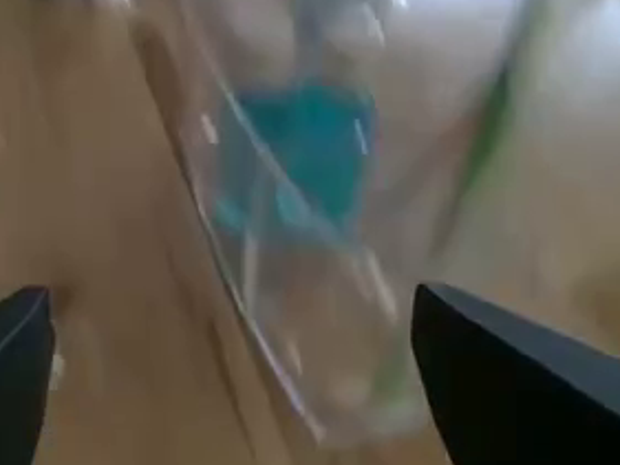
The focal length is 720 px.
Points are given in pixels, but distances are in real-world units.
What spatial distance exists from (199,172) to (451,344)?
0.810ft

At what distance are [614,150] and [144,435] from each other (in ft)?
0.930

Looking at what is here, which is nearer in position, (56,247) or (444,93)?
(56,247)

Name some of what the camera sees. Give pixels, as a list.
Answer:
- holder (307, 232)

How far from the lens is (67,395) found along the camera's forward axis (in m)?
0.236

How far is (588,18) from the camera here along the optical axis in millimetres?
512

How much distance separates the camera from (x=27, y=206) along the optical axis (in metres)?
0.298

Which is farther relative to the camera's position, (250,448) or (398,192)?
(398,192)

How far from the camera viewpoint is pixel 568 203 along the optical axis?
0.355 meters

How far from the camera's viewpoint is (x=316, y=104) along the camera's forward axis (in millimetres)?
254

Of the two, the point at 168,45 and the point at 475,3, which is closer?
the point at 168,45

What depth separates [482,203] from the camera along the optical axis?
1.135 ft

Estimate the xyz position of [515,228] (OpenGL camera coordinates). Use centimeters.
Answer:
(8.8, 0.3, -33.8)

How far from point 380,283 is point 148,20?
0.238 meters

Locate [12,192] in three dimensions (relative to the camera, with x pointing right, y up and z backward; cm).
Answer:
(-13.3, 1.7, -30.3)

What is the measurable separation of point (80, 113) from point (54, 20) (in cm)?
10.2

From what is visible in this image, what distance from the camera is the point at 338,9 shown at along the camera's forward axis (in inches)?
18.79

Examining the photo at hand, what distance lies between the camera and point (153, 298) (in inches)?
10.74
